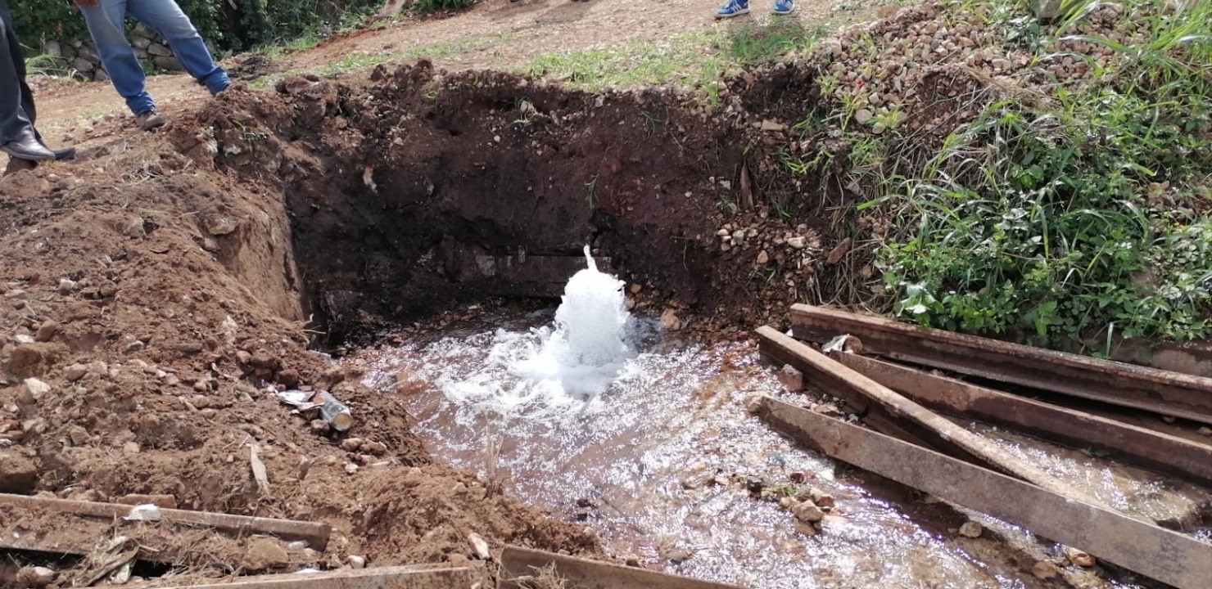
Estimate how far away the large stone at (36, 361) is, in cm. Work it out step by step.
Opposite edges: (3, 365), (69, 351)
Actual span ≈ 29.3 cm
Apparent span = √((69 - 3)² + (365 - 351)²) = 67 px
Focal length ≈ 670 px
Depth = focal length · actual span / apparent span = 670 · 29.3 / 67 = 293.0 cm
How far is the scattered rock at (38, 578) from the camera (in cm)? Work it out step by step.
Opposite edges: (15, 576), (56, 576)
Actual span ≈ 12.7 cm
Apparent span = 56 - 15 = 41 px
Depth = focal length · actual span / apparent span = 670 · 12.7 / 41 = 207.5 cm
